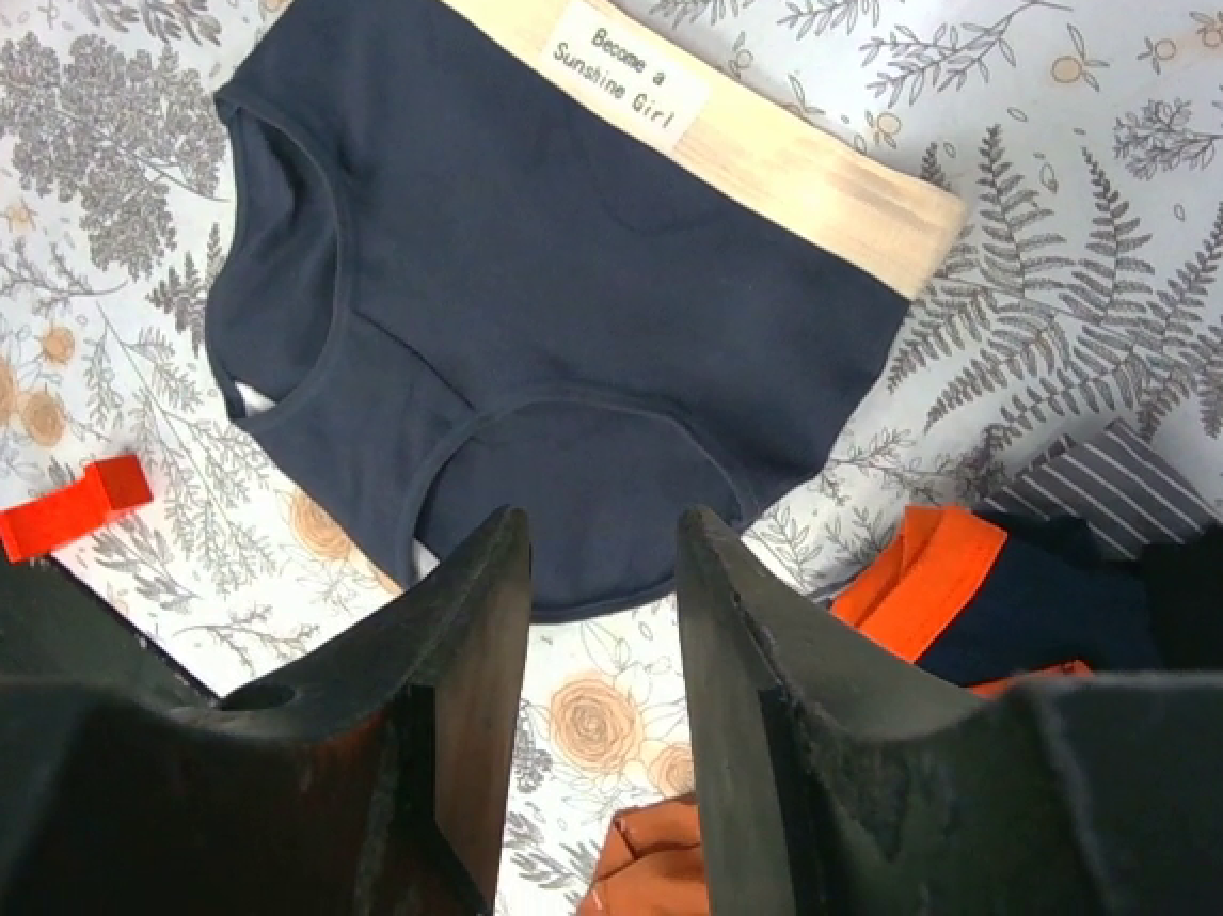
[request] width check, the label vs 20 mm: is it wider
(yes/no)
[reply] Yes
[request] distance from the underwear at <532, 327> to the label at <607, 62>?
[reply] 102 mm
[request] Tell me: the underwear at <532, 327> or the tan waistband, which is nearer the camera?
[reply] The tan waistband
